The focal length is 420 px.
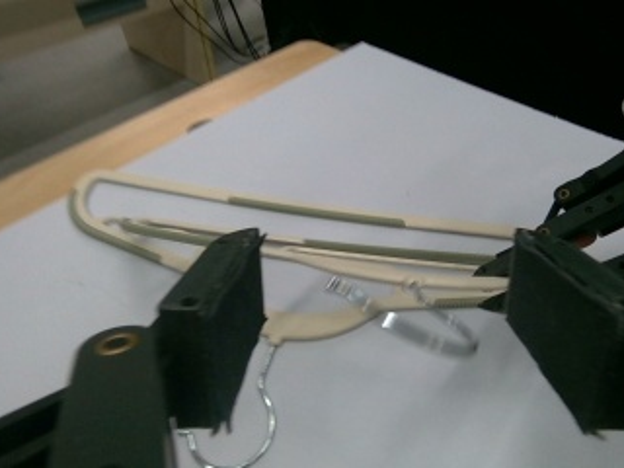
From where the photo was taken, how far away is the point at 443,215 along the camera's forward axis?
0.35m

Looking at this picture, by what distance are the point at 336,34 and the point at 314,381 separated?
131.1 centimetres

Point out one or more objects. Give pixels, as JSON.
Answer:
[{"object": "hangers", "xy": [318, 250]}, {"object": "wire hook", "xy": [270, 420]}]

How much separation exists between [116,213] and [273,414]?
217 millimetres

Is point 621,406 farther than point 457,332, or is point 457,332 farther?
point 457,332

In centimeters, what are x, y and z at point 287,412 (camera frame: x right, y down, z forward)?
(-1.4, 10.3, 24.5)

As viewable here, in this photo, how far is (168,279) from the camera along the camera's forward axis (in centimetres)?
31.3

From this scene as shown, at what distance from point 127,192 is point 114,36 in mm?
1991

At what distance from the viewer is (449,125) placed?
0.43 m

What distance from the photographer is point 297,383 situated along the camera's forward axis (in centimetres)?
25.7

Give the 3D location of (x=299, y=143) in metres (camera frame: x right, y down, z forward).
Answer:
(-0.012, -0.089, 0.418)

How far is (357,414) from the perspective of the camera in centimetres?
24.3

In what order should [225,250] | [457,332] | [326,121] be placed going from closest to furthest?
[225,250], [457,332], [326,121]

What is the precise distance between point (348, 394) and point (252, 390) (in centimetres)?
5.7

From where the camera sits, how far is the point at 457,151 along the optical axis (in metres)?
0.40

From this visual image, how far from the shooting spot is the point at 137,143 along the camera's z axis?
45.8 centimetres

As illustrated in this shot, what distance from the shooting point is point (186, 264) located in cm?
31.7

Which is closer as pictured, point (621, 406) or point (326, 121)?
point (621, 406)
